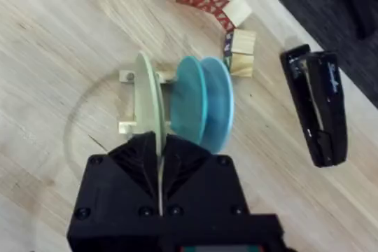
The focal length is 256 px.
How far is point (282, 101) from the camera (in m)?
0.38
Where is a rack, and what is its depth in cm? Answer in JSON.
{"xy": [129, 98], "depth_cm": 34.9}
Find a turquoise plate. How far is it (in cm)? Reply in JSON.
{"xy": [189, 101], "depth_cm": 28.2}
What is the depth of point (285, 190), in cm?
39.9
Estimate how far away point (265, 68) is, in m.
0.37
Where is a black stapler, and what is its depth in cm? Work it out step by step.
Position in the image: (319, 105)
Opposite edges: (304, 44), (341, 162)
Size in pixels = sqrt((341 - 304)^2 + (162 - 44)^2) = 124 px
True size: about 17.5 cm
Distance from the camera = focal length * true size / size in pixels = 256 * 17.5 / 124 = 36.1 cm
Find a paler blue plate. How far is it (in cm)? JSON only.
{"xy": [219, 94], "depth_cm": 26.3}
